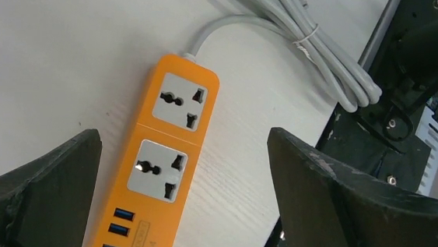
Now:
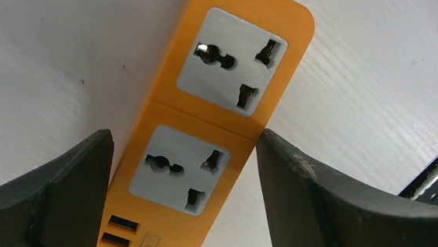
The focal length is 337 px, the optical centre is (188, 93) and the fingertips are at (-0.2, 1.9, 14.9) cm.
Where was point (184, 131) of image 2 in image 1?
[159, 143]
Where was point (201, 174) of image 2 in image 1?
[172, 172]
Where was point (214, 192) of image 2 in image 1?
[181, 183]
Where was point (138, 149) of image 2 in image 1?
[132, 157]
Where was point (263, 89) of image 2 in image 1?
[199, 116]
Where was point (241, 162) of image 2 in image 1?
[194, 162]
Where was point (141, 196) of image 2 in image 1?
[136, 191]
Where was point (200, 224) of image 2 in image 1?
[175, 209]
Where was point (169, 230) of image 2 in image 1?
[156, 216]
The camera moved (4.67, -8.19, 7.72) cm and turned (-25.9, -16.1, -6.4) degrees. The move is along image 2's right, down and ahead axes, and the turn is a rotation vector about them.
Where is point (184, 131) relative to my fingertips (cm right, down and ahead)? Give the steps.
In image 1: (159, 143)
Lens distortion: small
With the camera's turn undone = (159, 143) rotated by (25.9, 16.1, 6.4) degrees = (260, -12)
Parallax in y = -12 - 131 = -143 px
Pixels from centre = -12 - 93 = -105 px
Depth = (focal length * move down - pixels from centre * move ahead) / parallax = (337 * (-8.19) - (-105) * 7.72) / (-143) = (-2760.03 - (-810.6)) / (-143) = -1949.43 / (-143) = 13.6 cm
Right of the camera = (x - centre x) * depth / focal length = (184 - 188) * 13.6 / 337 = -0.2 cm
Down from the camera = (y - centre y) * depth / focal length = (131 - 93) * 13.6 / 337 = 1.5 cm
Offset = (right, down, depth) - fingertips = (-0.2, 1.5, 13.6) - (-0.2, 1.9, 14.9) = (0.0, -0.4, -1.3) cm
Between the fingers? maybe
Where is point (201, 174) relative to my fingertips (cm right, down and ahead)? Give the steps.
In image 1: (172, 172)
Lens distortion: small
With the camera's turn undone = (172, 172) rotated by (25.9, 16.1, 6.4) degrees = (269, 20)
Parallax in y = 20 - 174 = -154 px
Pixels from centre = 20 - 93 = -73 px
Depth = (focal length * move down - pixels from centre * move ahead) / parallax = (337 * (-8.19) - (-73) * 7.72) / (-154) = (-2760.03 - (-563.56)) / (-154) = -2196.47 / (-154) = 14.3 cm
Right of the camera = (x - centre x) * depth / focal length = (201 - 188) * 14.3 / 337 = 0.6 cm
Down from the camera = (y - centre y) * depth / focal length = (174 - 93) * 14.3 / 337 = 3.4 cm
Offset = (right, down, depth) - fingertips = (0.6, 3.4, 14.3) - (-0.2, 1.9, 14.9) = (0.8, 1.5, -0.6) cm
Between the fingers? yes
